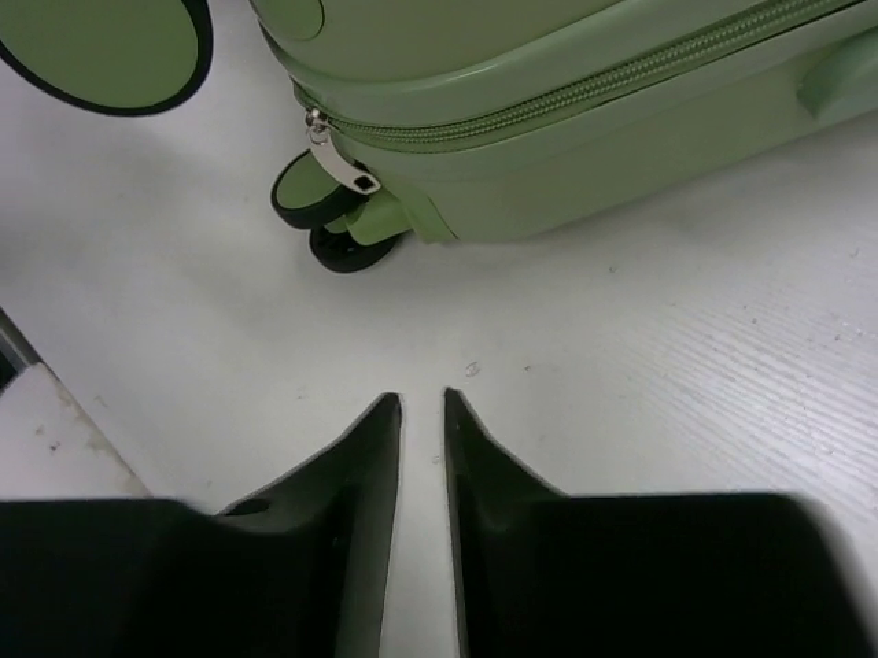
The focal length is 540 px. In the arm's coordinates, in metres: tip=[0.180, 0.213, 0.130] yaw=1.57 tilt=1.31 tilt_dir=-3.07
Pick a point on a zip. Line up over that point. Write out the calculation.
Zip: at (770, 19)
Spot straight below the gripper: (501, 469)
Offset right in the image ≈ 0.111 m
Offset up in the image ≈ 0.107 m
Image right, in the arm's axes = (cos(yaw), sin(yaw)) = (cos(1.57), sin(1.57)) = (0.001, 1.000)
Image up, in the arm's axes = (-sin(yaw), cos(yaw)) = (-1.000, 0.001)
Move = offset right · image right + offset up · image up = 0.111 · (0.001, 1.000) + 0.107 · (-1.000, 0.001) = (-0.107, 0.111) m
New position = tip + move = (0.180, 0.213) + (-0.107, 0.111) = (0.073, 0.324) m
Length of the move = √((-0.107)² + 0.111²) = 0.154 m
Lined up before the move (within 0.02 m)? 0.154 ≥ 0.02, so no
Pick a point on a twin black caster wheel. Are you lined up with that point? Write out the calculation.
Twin black caster wheel: at (309, 199)
Spot straight below the gripper: (501, 469)
Offset right in the image ≈ -0.074 m
Offset up in the image ≈ 0.122 m
Image right, in the arm's axes = (cos(yaw), sin(yaw)) = (cos(1.57), sin(1.57)) = (0.001, 1.000)
Image up, in the arm's axes = (-sin(yaw), cos(yaw)) = (-1.000, 0.001)
Move = offset right · image right + offset up · image up = -0.074 · (0.001, 1.000) + 0.122 · (-1.000, 0.001) = (-0.122, -0.074) m
New position = tip + move = (0.180, 0.213) + (-0.122, -0.074) = (0.058, 0.139) m
Length of the move = √((-0.122)² + (-0.074)²) = 0.143 m
Lined up (within 0.02 m)? 0.143 ≥ 0.02, so no
